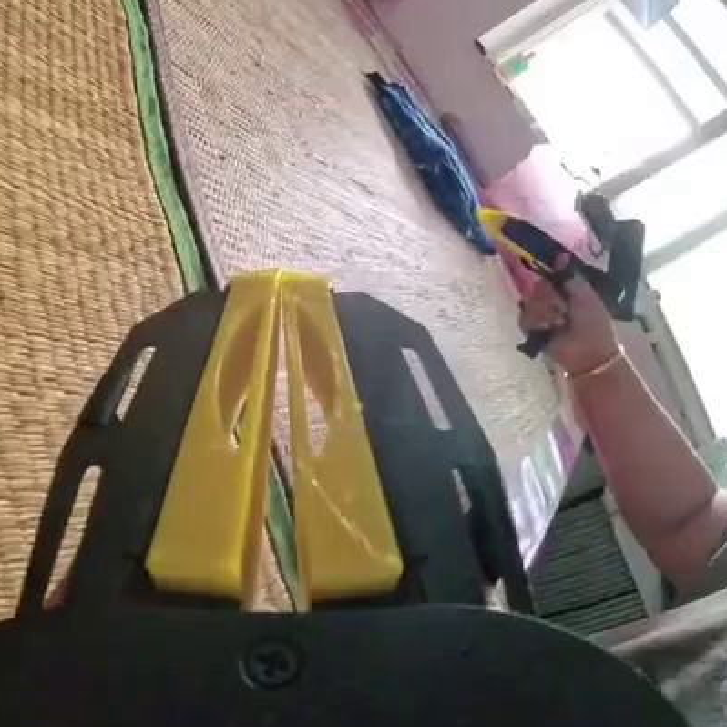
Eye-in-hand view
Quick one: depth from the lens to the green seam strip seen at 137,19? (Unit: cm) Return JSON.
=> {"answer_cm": 31.2}
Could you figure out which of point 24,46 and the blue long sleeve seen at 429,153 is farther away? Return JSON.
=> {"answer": "blue long sleeve seen at 429,153"}
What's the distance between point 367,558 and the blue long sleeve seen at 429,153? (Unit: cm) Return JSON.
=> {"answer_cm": 103.6}
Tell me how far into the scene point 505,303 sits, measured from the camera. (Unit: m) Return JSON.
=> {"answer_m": 1.142}
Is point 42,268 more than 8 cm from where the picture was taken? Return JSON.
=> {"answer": true}
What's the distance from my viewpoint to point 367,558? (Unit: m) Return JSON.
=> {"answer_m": 0.071}
